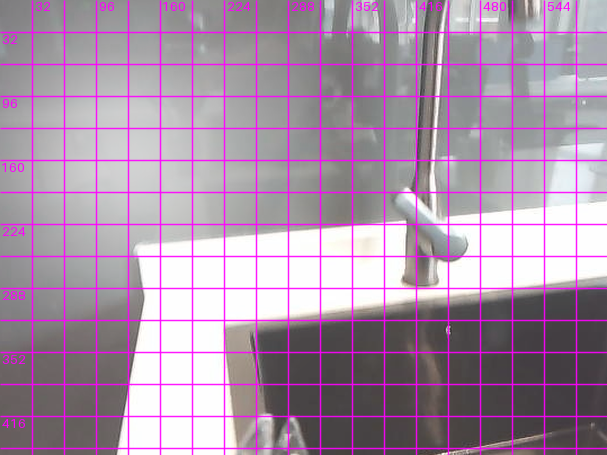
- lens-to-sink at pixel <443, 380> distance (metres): 0.581
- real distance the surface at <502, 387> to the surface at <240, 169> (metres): 0.411
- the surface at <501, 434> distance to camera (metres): 0.620
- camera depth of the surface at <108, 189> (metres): 0.607
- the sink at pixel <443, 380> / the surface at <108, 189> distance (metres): 0.445
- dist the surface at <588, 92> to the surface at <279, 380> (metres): 0.561
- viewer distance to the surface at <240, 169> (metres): 0.629
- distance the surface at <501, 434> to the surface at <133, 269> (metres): 0.497
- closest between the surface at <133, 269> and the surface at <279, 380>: surface at <279, 380>
